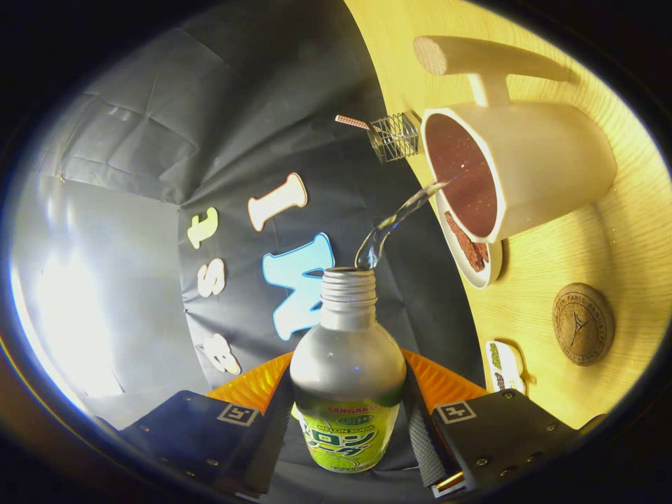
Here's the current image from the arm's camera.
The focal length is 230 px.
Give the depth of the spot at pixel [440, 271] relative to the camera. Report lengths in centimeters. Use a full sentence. The depth of the spot at pixel [440, 271] is 57.7 cm.
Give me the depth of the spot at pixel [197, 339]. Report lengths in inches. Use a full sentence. From where the picture was taken, the spot at pixel [197, 339] is about 39.1 in away.
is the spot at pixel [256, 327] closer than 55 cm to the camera no
